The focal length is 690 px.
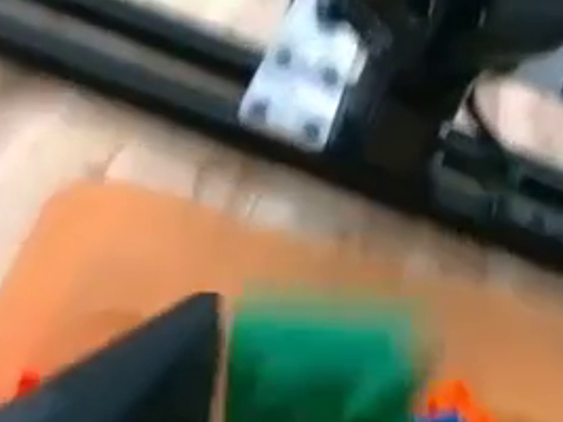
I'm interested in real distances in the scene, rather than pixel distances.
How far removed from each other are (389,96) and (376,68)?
1.6 centimetres

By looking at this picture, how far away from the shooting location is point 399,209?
0.391 metres

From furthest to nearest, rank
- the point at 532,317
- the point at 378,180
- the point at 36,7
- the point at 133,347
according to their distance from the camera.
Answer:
1. the point at 36,7
2. the point at 378,180
3. the point at 532,317
4. the point at 133,347

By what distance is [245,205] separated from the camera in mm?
369

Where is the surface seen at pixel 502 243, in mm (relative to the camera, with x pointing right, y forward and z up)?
(128, 383, -19)

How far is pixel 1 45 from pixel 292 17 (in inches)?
7.23

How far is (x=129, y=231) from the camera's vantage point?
338 millimetres

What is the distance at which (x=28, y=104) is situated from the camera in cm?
38.1

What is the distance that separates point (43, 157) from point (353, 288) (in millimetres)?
171

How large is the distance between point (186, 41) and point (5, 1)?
11.0cm

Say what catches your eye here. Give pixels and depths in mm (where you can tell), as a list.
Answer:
- green block (319, 418)
- orange tray (91, 279): 315 mm

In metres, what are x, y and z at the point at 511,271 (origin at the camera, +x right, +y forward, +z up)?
(0.131, 0.378, -0.034)

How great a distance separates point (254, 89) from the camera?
40.4cm

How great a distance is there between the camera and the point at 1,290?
0.991ft

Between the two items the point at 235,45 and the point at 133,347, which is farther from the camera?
the point at 235,45

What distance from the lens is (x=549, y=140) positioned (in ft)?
1.542

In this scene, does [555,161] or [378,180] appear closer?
[378,180]

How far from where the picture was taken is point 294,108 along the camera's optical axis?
1.305 feet
